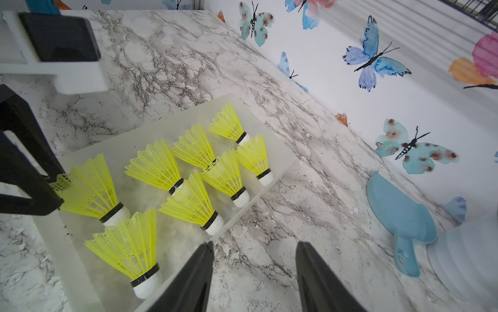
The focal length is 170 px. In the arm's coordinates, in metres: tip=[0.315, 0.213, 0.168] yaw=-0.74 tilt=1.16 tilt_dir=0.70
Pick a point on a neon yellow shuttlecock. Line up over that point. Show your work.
Neon yellow shuttlecock: pixel (220, 174)
Going straight down, the gripper lands at: (214, 282)
Error right in the picture ≈ -0.013 m, after correcting for the viewing angle (in raw pixels, the point is right of the landing spot)
Error up in the picture ≈ 0.109 m
Picture right, in the arm's axes = (cos(yaw), sin(yaw)) = (cos(-0.74), sin(-0.74)) = (0.738, -0.674)
Picture up, in the arm's axes = (-sin(yaw), cos(yaw)) = (0.674, 0.738)
Move = error right × picture right + error up × picture up = -0.013 × (0.738, -0.674) + 0.109 × (0.674, 0.738) = (0.064, 0.089) m
Target = tip + move = (0.315, 0.213) + (0.064, 0.089) = (0.379, 0.302) m
Length of the move = √(0.064² + 0.089²) = 0.110 m
Lined up to begin with (within 0.02 m)? 0.110 ≥ 0.02, so no
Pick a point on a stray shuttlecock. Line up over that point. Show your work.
Stray shuttlecock: pixel (85, 187)
Going straight down, the gripper lands at: (214, 282)
Error right in the picture ≈ -0.138 m
Error up in the picture ≈ 0.059 m
Picture right, in the arm's axes = (cos(yaw), sin(yaw)) = (cos(-0.74), sin(-0.74)) = (0.738, -0.674)
Picture up, in the arm's axes = (-sin(yaw), cos(yaw)) = (0.674, 0.738)
Move = error right × picture right + error up × picture up = -0.138 × (0.738, -0.674) + 0.059 × (0.674, 0.738) = (-0.062, 0.137) m
Target = tip + move = (0.315, 0.213) + (-0.062, 0.137) = (0.253, 0.350) m
Length of the move = √((-0.062)² + 0.137²) = 0.150 m
Lined up to begin with (within 0.02 m)? 0.150 ≥ 0.02, so no
